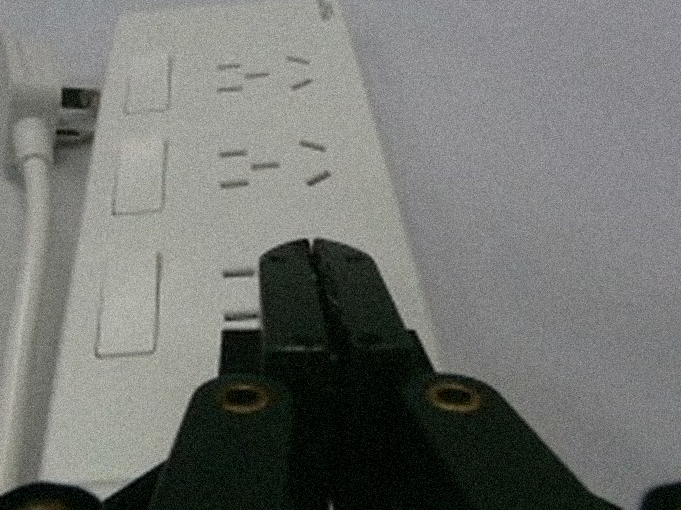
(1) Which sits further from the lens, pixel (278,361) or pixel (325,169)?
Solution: pixel (325,169)
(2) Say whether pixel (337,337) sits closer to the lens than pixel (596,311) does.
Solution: Yes.
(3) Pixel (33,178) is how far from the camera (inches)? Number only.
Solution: 7.1
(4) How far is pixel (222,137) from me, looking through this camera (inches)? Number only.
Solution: 7.4
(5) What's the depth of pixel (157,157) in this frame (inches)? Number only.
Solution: 7.1
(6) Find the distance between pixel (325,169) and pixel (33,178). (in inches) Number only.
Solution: 3.4
